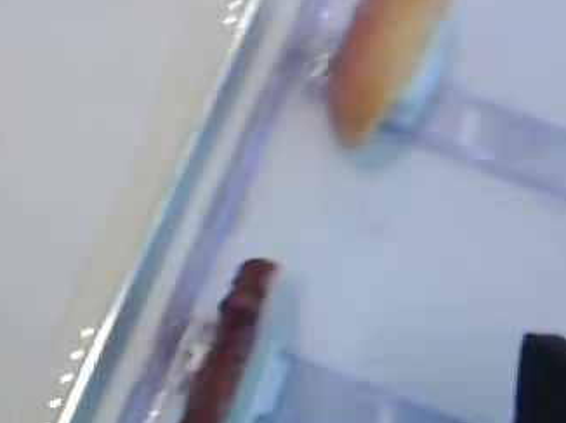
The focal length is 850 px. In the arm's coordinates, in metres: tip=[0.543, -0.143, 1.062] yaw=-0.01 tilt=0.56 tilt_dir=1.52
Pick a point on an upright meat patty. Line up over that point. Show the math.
Upright meat patty: at (224, 363)
Going straight down, the gripper lands at: (231, 376)
Error right in the picture ≈ -0.003 m
Error up in the picture ≈ 0.005 m
Picture right, in the arm's axes = (cos(yaw), sin(yaw)) = (cos(-0.01), sin(-0.01)) = (1.000, -0.010)
Picture up, in the arm's axes = (-sin(yaw), cos(yaw)) = (0.010, 1.000)
Move = error right × picture right + error up × picture up = -0.003 × (1.000, -0.010) + 0.005 × (0.010, 1.000) = (-0.003, 0.005) m
Goal = tip + move = (0.543, -0.143) + (-0.003, 0.005) = (0.540, -0.138) m
Distance to move = √((-0.003)² + 0.005²) = 0.006 m
Lined up to begin with (within 0.02 m)? 0.006 < 0.02, so yes
